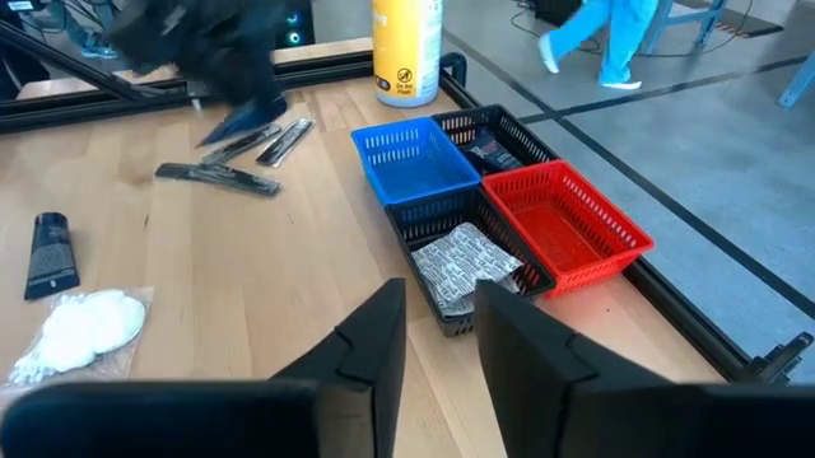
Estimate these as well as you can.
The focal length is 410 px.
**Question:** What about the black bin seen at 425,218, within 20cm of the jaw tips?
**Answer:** Nope.

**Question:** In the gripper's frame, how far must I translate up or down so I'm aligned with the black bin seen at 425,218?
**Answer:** 9.5cm down.

